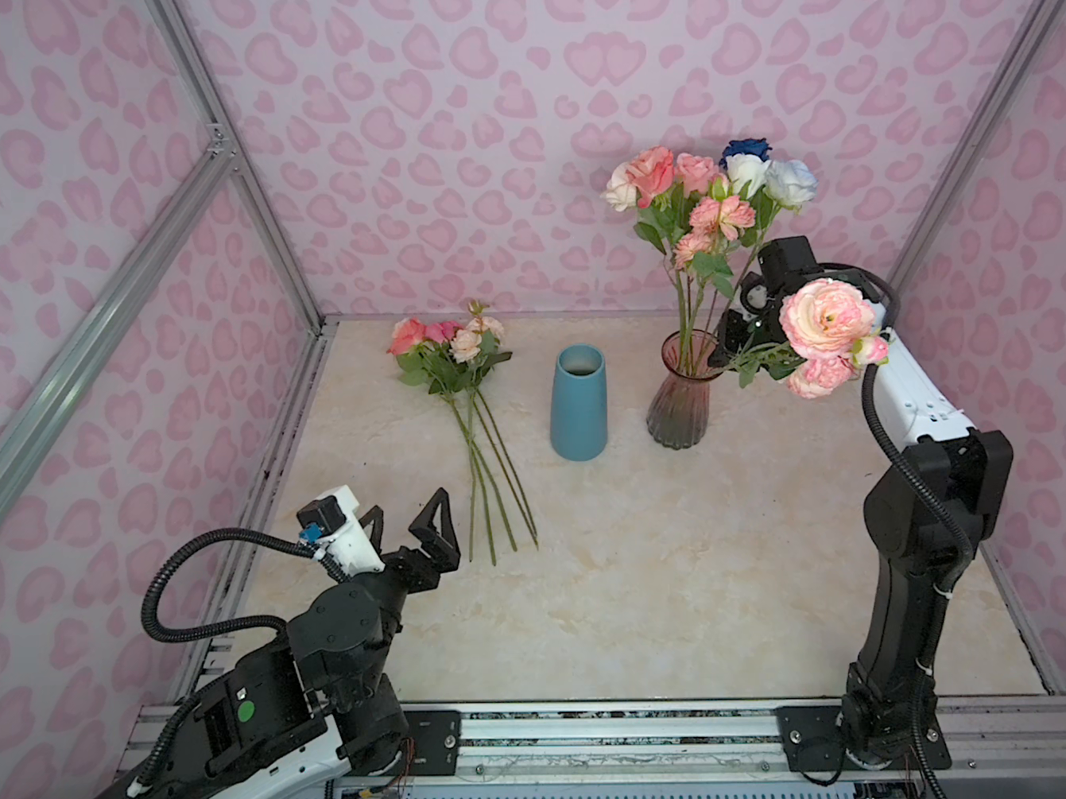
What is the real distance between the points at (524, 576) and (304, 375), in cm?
62.2
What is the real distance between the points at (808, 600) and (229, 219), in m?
1.09
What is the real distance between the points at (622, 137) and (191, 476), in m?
0.86
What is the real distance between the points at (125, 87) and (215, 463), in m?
0.55
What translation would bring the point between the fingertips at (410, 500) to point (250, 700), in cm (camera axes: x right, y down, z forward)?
-8.3, 12.4, -19.0
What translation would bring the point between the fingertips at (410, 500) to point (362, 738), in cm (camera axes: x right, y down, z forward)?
-3.7, 24.2, -5.2
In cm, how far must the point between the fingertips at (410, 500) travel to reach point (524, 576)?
28.5
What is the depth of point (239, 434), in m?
1.02
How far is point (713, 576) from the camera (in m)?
0.89
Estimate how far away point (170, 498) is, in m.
0.85
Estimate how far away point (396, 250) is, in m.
1.15
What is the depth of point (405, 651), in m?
0.83
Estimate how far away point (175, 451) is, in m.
0.86
